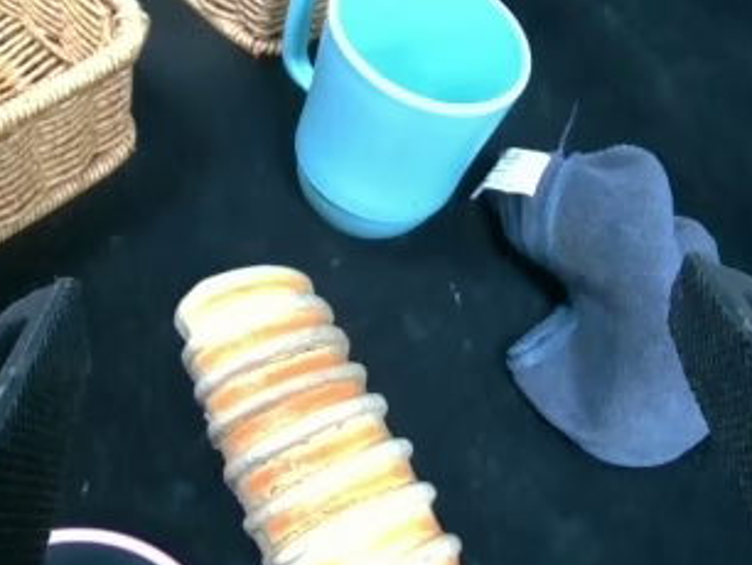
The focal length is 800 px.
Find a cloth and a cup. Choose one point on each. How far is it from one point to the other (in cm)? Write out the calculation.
Cloth: at (600, 229), depth ≈ 33.0 cm
Cup: at (404, 101), depth ≈ 27.9 cm
Offset in the image plane ≈ 9.6 cm
Depth offset = 33.0 − 27.9 = 5.1 cm
Straight-line distance = √(offset in the image plane² + depth offset²) = √(9.6² + 5.1²) = 10.9 cm
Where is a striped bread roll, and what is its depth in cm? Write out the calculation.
Position in the image: (360, 549)
Opposite edges: (239, 497), (382, 421)
Size in the image = √((382 − 239)² + (497 − 421)²) = 162 px
Physical size ≈ 5.6 cm
Distance from the camera = focal length × physical size / size in the image = 800 × 5.6 / 162 = 27.7 cm
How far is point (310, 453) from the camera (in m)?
0.267
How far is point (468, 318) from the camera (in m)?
0.352
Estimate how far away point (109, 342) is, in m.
0.308
